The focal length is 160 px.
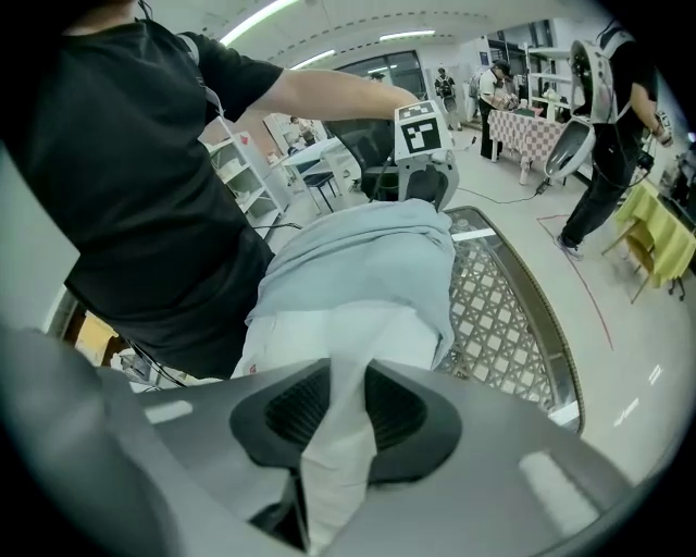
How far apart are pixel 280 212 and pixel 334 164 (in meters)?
1.555

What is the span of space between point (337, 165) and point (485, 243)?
1.456 metres

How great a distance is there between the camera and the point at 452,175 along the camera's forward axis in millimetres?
241

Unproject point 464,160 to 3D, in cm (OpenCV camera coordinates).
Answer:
(183.6, -183.7, 189.3)

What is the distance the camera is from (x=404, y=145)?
20.5cm

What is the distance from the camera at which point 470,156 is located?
1.935 meters

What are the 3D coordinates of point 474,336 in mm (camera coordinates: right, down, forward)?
(242, 111, 255)

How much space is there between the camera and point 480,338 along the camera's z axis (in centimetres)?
24.8

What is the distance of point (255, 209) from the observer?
2.440 m

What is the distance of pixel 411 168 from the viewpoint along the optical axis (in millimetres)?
259

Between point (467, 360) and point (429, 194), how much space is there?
925 millimetres

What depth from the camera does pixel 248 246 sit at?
11.44 inches

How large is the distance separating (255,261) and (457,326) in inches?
16.59

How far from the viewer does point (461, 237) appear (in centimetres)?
39.1

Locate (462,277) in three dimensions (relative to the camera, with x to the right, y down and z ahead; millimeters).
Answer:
(266, -1, 331)

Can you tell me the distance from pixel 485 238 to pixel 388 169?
0.654 m

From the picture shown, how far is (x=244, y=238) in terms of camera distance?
0.286 meters

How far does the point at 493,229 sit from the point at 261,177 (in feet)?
9.445
